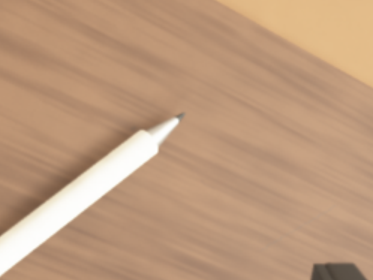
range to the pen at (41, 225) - 19.5 centimetres
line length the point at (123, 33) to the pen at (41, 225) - 8.2 centimetres
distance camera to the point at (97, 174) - 20.7 centimetres
